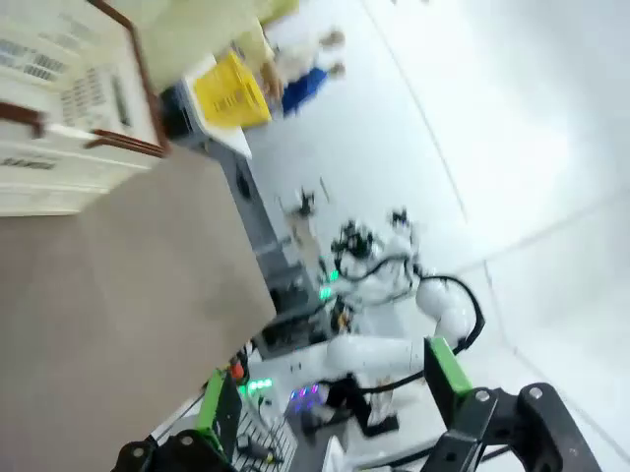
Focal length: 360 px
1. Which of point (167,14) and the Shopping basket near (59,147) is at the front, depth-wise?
Shopping basket near (59,147)
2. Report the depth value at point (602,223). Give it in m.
2.8
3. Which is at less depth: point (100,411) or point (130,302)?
point (100,411)
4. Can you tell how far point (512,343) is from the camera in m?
3.2
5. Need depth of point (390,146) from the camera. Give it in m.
3.2
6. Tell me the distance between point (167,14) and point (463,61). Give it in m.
3.1
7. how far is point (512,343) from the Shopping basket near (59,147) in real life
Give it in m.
3.8
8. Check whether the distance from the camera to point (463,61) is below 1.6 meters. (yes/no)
no
